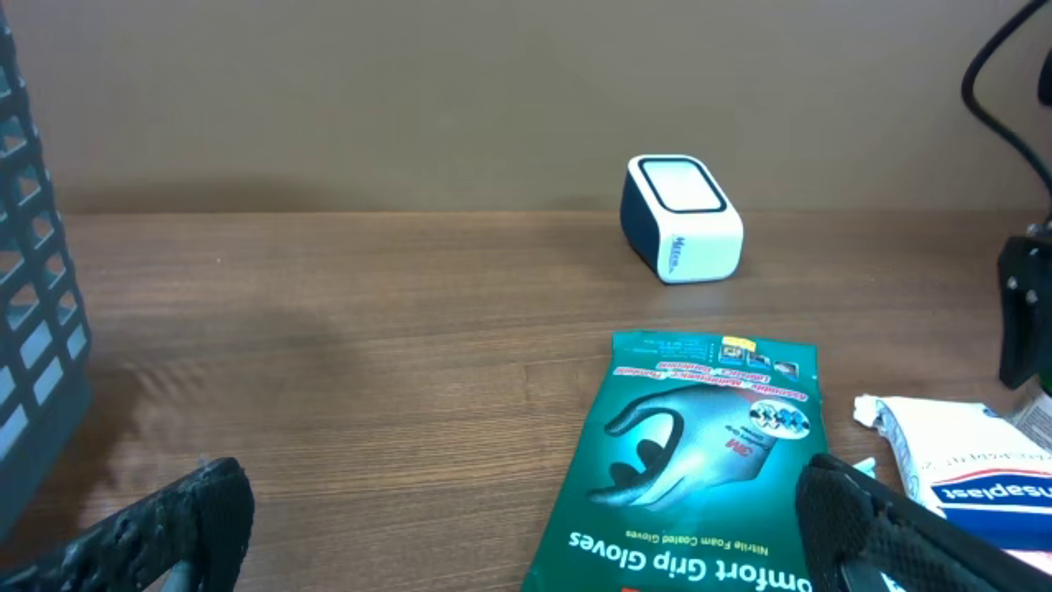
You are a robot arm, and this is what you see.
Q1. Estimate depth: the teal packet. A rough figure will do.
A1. Roughly 0.26 meters.

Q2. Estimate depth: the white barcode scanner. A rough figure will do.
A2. Roughly 0.49 meters.

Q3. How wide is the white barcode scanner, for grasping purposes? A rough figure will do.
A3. I'd estimate 0.12 meters.

